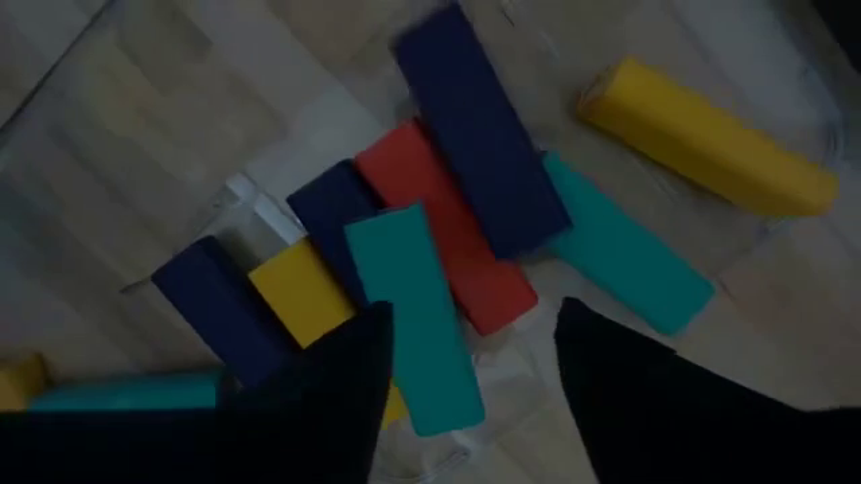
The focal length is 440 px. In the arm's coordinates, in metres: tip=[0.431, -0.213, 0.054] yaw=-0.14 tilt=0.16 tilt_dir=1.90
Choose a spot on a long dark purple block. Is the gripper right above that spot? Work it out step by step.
Long dark purple block: pixel (479, 133)
Spot straight below the gripper: (475, 278)
Error right in the picture ≈ 0.000 m
Error up in the picture ≈ 0.045 m
Picture right, in the arm's axes = (cos(yaw), sin(yaw)) = (cos(-0.14), sin(-0.14)) = (0.990, -0.140)
Picture up, in the arm's axes = (-sin(yaw), cos(yaw)) = (0.140, 0.990)
Move = error right × picture right + error up × picture up = 0.000 × (0.990, -0.140) + 0.045 × (0.140, 0.990) = (0.006, 0.045) m
New position = tip + move = (0.431, -0.213) + (0.006, 0.045) = (0.437, -0.168) m
Distance to move = √(0.006² + 0.045²) = 0.045 m
Lined up (within 0.02 m)? 0.045 ≥ 0.02, so no
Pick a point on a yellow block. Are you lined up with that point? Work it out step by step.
Yellow block: pixel (662, 118)
Spot straight below the gripper: (475, 278)
Error right in the picture ≈ 0.053 m
Error up in the picture ≈ 0.050 m
Picture right, in the arm's axes = (cos(yaw), sin(yaw)) = (cos(-0.14), sin(-0.14)) = (0.990, -0.140)
Picture up, in the arm's axes = (-sin(yaw), cos(yaw)) = (0.140, 0.990)
Move = error right × picture right + error up × picture up = 0.053 × (0.990, -0.140) + 0.050 × (0.140, 0.990) = (0.059, 0.042) m
New position = tip + move = (0.431, -0.213) + (0.059, 0.042) = (0.490, -0.171) m
Distance to move = √(0.059² + 0.042²) = 0.072 m
Lined up (within 0.02 m)? 0.072 ≥ 0.02, so no
